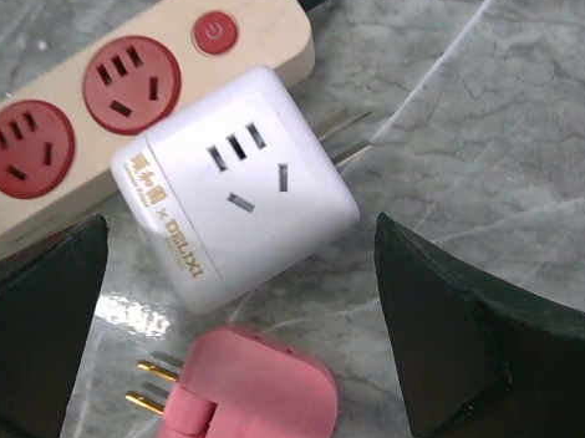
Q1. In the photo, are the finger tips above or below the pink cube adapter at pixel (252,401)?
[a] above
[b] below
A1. [a] above

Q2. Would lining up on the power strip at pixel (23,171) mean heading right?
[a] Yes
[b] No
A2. [b] No

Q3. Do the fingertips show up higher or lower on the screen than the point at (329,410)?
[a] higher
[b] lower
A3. [a] higher

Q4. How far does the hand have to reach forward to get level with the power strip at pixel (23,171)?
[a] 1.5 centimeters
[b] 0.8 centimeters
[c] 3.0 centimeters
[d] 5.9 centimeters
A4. [c] 3.0 centimeters

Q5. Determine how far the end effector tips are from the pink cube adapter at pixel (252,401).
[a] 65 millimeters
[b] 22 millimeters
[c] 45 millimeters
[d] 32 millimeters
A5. [a] 65 millimeters

